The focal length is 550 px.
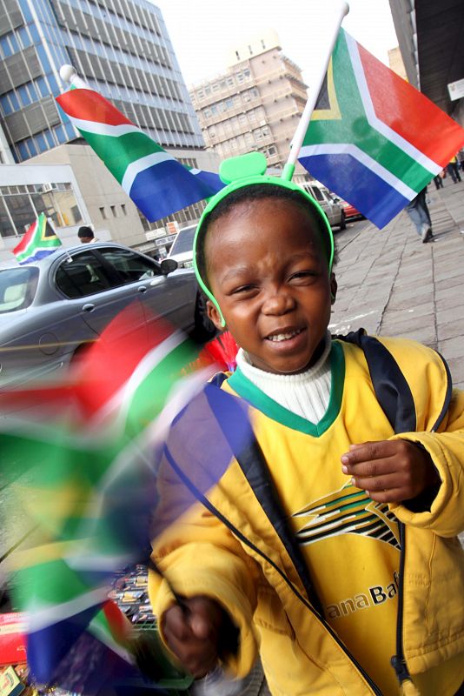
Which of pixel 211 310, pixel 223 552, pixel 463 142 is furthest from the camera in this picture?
pixel 463 142

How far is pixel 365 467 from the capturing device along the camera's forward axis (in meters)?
0.92

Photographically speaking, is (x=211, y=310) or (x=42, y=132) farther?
(x=42, y=132)

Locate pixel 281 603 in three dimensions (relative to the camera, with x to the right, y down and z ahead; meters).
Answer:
(0.10, 0.52, 1.11)

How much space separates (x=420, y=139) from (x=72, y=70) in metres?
1.37

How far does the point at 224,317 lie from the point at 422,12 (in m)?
13.0

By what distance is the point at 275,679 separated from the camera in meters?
1.20

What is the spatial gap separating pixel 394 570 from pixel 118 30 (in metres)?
65.5

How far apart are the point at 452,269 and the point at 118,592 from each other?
6.42 metres

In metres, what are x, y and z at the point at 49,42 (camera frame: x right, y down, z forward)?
(-15.24, -25.57, 45.81)

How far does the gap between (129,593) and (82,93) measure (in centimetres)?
190

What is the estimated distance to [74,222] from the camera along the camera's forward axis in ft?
131

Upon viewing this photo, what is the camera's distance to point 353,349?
127 centimetres

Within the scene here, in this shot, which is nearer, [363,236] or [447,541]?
[447,541]

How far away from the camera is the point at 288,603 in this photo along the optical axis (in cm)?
105

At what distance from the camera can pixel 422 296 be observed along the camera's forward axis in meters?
6.44

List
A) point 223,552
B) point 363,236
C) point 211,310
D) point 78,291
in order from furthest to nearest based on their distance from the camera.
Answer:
point 363,236 → point 78,291 → point 211,310 → point 223,552

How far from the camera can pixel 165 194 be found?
6.86 ft

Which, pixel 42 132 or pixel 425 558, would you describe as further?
pixel 42 132

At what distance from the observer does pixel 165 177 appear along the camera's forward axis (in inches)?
81.8

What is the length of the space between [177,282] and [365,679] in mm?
5140

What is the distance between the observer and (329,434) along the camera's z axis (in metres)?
1.13

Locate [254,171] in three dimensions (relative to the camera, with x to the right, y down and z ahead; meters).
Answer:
(0.05, -0.42, 1.32)
